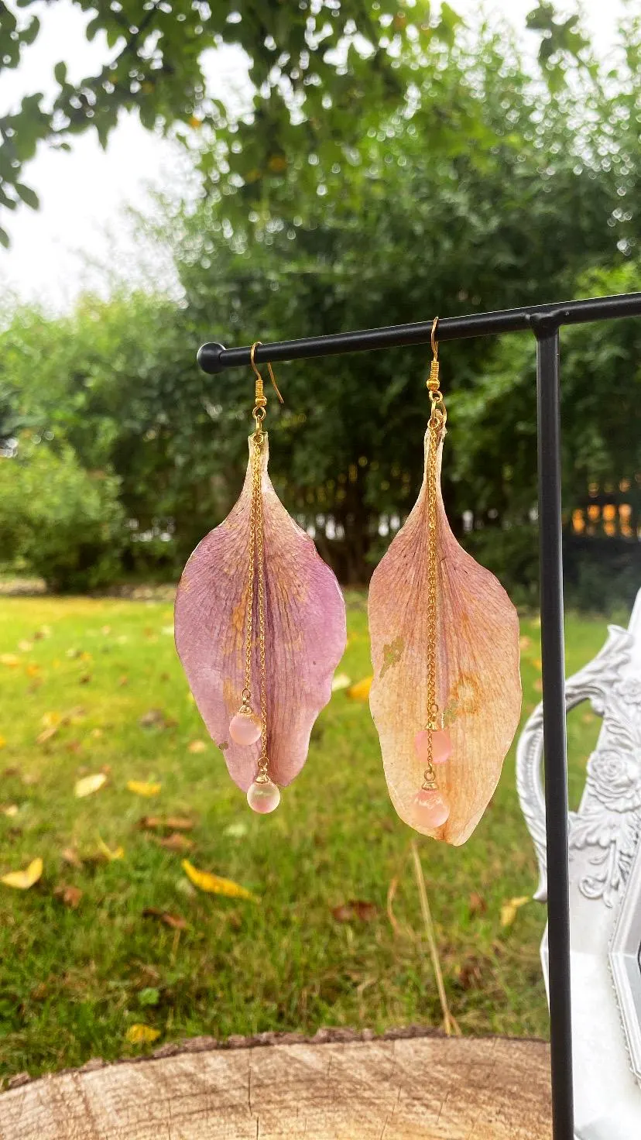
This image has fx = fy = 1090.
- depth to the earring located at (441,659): 20cm
